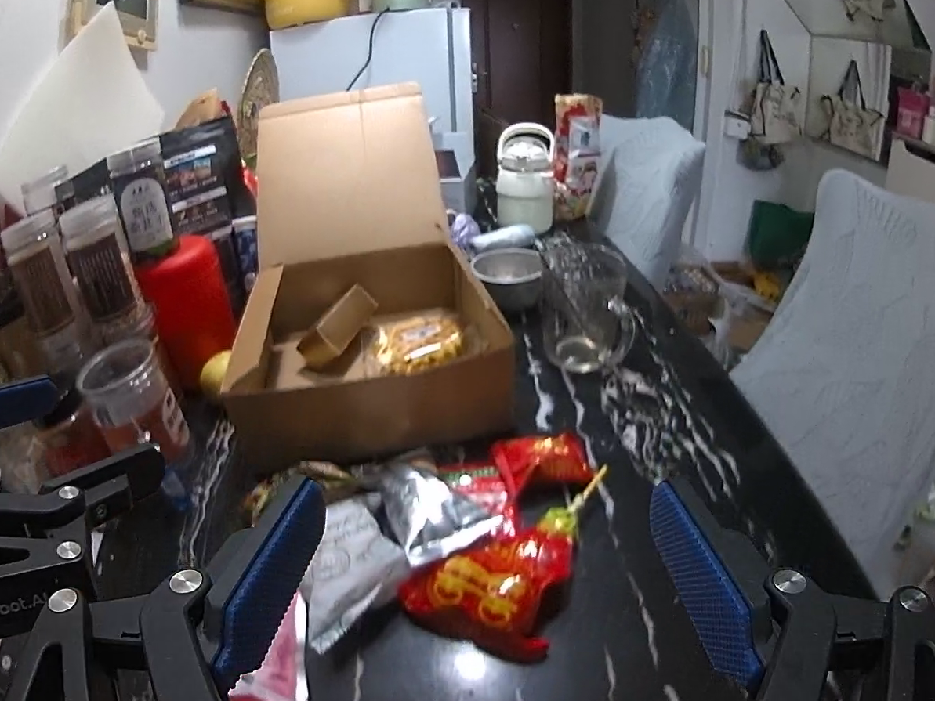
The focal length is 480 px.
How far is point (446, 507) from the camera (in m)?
0.300
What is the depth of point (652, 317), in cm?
58.4
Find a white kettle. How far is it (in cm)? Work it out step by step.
Location: (525, 173)
Endpoints: (496, 177), (553, 177)
Size in pixels = 553 - 496 = 57 px
True size ≈ 9.6 cm
Depth = focal length · true size / size in pixels = 480 · 9.6 / 57 = 80.8 cm
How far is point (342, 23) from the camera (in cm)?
95.8
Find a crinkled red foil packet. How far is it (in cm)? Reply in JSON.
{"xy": [491, 584], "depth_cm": 25.2}
